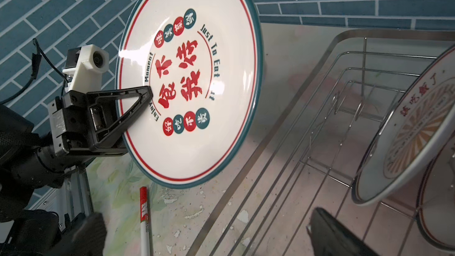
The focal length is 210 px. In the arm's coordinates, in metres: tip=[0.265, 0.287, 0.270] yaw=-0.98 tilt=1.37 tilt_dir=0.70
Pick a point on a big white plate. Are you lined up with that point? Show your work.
Big white plate: pixel (191, 74)
Going straight down, the gripper lands: below the picture
Offset right in the picture ≈ -0.013 m
Offset up in the picture ≈ 0.128 m
Picture right, in the arm's axes = (cos(yaw), sin(yaw)) = (cos(-0.98), sin(-0.98)) = (0.557, -0.830)
Picture up, in the arm's axes = (-sin(yaw), cos(yaw)) = (0.830, 0.557)
Move = offset right × picture right + offset up × picture up = -0.013 × (0.557, -0.830) + 0.128 × (0.830, 0.557) = (0.099, 0.082) m
Goal = tip + move = (0.265, 0.287) + (0.099, 0.082) = (0.364, 0.369) m
Distance to move = √(0.099² + 0.082²) = 0.129 m
Lined up (within 0.02 m)? 0.129 ≥ 0.02, so no
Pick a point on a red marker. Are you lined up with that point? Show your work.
Red marker: pixel (144, 225)
Going straight down, the gripper lands: below the picture
Offset right in the picture ≈ -0.255 m
Offset up in the picture ≈ 0.130 m
Picture right, in the arm's axes = (cos(yaw), sin(yaw)) = (cos(-0.98), sin(-0.98)) = (0.557, -0.830)
Picture up, in the arm's axes = (-sin(yaw), cos(yaw)) = (0.830, 0.557)
Move = offset right × picture right + offset up × picture up = -0.255 × (0.557, -0.830) + 0.130 × (0.830, 0.557) = (-0.034, 0.284) m
Goal = tip + move = (0.265, 0.287) + (-0.034, 0.284) = (0.231, 0.571) m
Distance to move = √((-0.034)² + 0.284²) = 0.286 m
Lined up (within 0.02 m)? 0.286 ≥ 0.02, so no
